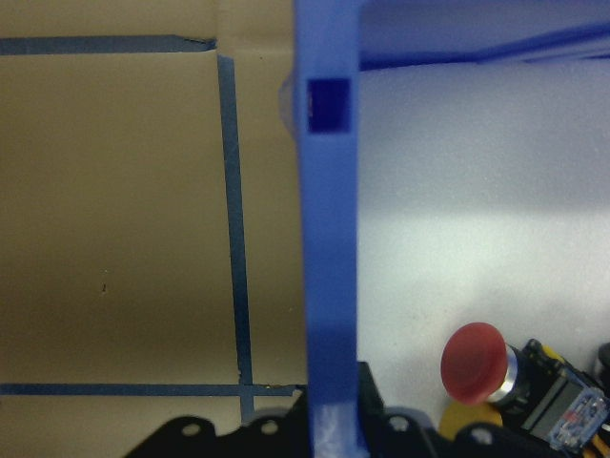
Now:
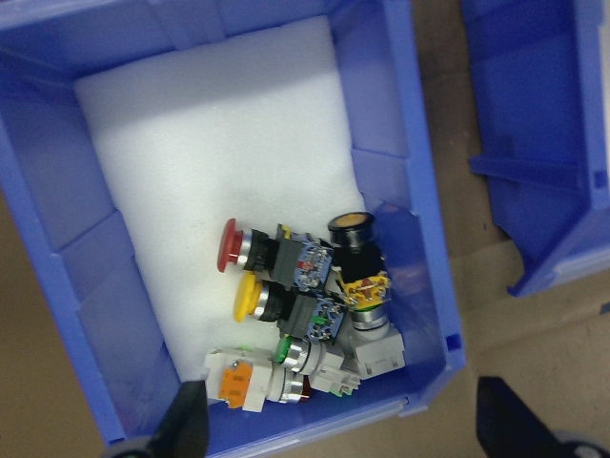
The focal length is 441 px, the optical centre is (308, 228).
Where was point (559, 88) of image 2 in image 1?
out of view
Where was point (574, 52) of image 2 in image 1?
out of view
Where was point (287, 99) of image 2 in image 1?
out of view
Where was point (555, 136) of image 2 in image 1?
out of view
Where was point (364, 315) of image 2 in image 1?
out of view
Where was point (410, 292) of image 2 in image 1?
out of view
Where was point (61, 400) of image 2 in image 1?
out of view
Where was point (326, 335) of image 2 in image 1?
out of view
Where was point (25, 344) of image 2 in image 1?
out of view
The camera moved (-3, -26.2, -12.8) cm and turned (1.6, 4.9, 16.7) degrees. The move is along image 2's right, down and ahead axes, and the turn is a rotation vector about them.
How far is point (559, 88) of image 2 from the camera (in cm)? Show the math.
Match in image 1: out of view, so can't triangulate
Depth ≈ 24.7 cm
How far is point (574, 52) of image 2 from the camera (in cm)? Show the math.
Match in image 1: out of view, so can't triangulate
Depth ≈ 22.6 cm
